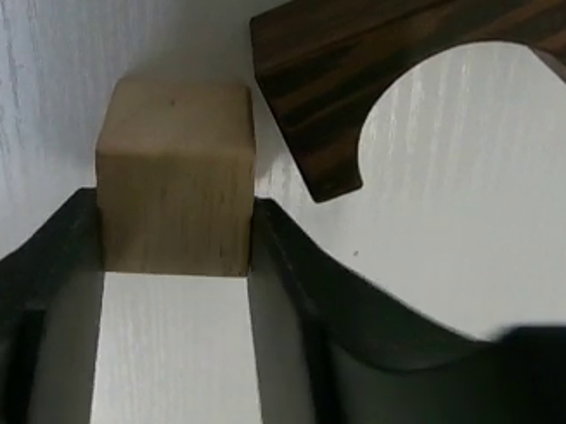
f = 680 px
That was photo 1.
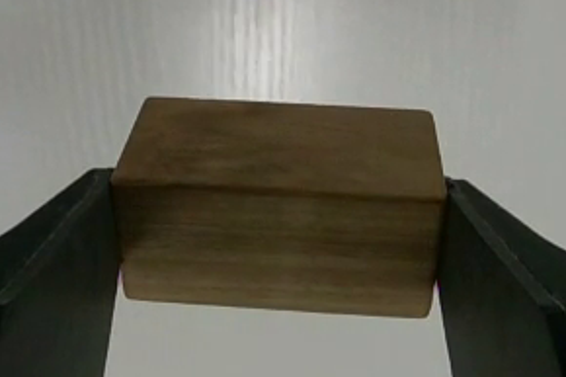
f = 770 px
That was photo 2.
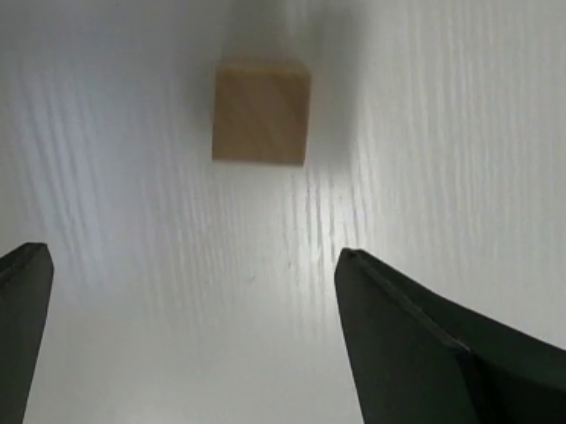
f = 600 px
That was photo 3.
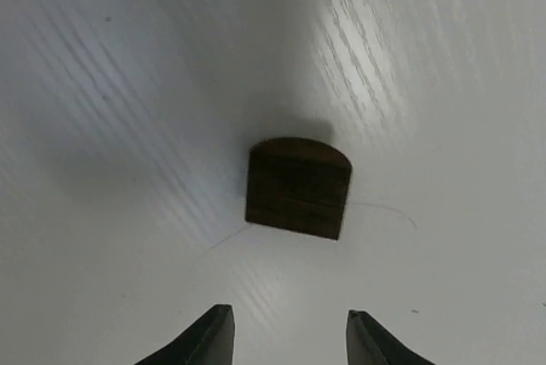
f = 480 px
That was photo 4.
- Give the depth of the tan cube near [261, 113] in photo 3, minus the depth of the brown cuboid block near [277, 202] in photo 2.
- 0.052 m
